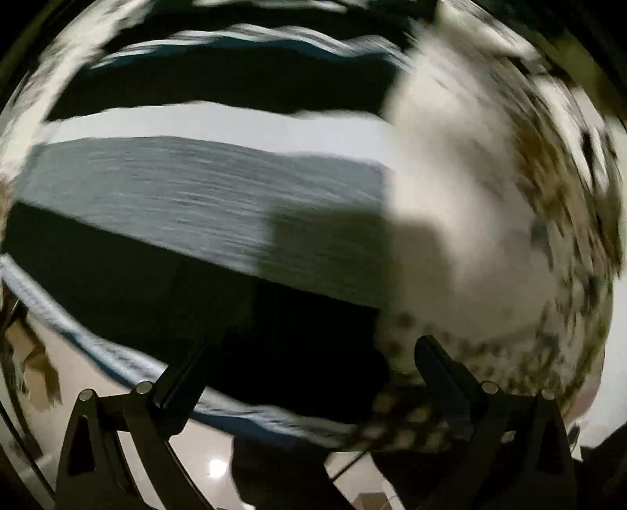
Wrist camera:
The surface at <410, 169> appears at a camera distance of 13 cm.
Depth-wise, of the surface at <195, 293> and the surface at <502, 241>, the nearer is the surface at <195, 293>.
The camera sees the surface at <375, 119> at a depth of 13 cm.
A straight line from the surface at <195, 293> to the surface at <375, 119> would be 15 cm long.
